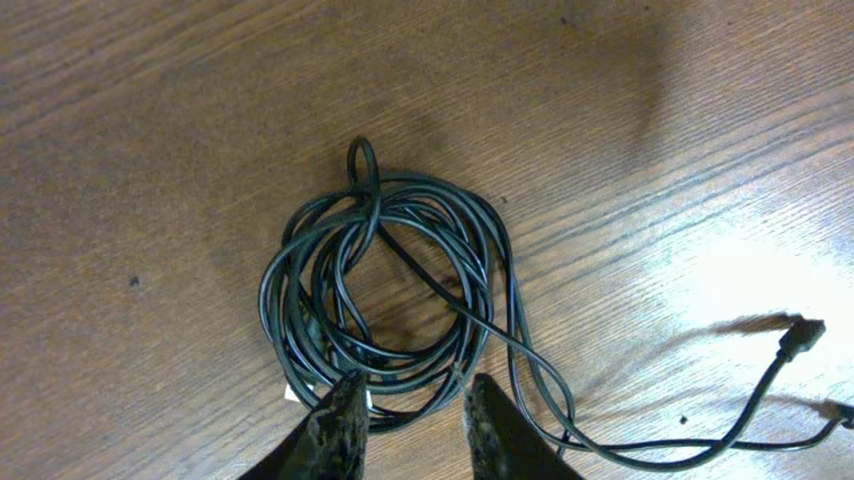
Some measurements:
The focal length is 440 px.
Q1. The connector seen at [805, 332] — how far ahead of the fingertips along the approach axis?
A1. 113 millimetres.

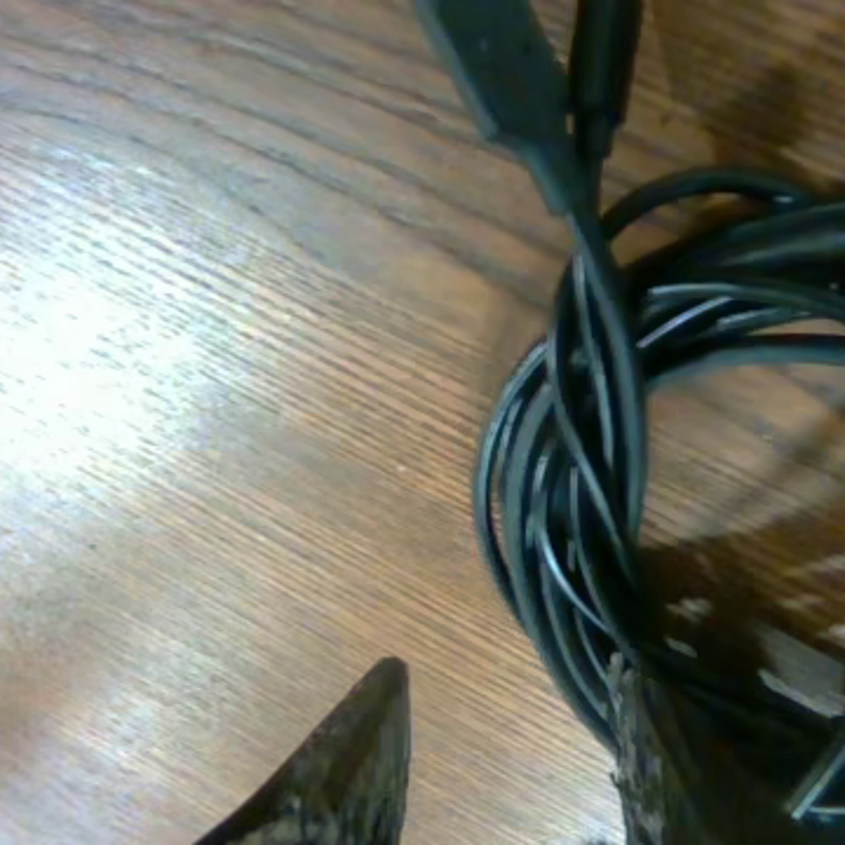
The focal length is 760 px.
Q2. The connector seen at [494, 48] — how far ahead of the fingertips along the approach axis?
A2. 32 millimetres.

